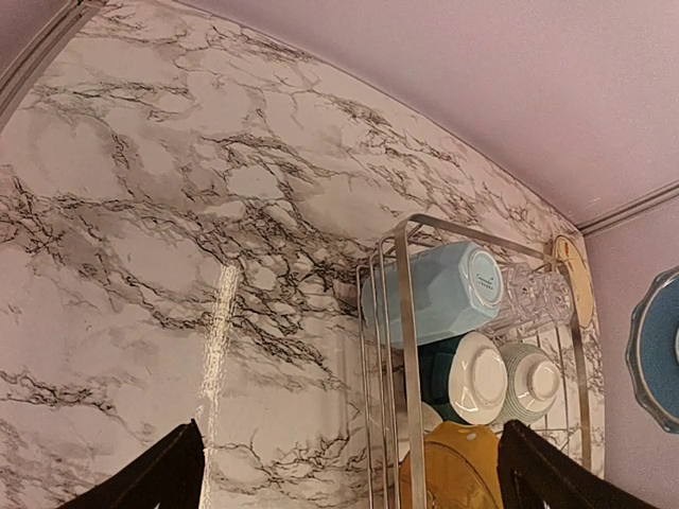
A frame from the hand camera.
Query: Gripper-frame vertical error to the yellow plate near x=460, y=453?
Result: Down by 121 millimeters
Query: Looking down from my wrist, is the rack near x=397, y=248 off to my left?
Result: No
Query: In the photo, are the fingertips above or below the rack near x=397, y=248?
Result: Below
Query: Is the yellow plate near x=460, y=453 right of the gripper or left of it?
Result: Right
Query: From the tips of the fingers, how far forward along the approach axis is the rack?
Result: 192 millimeters
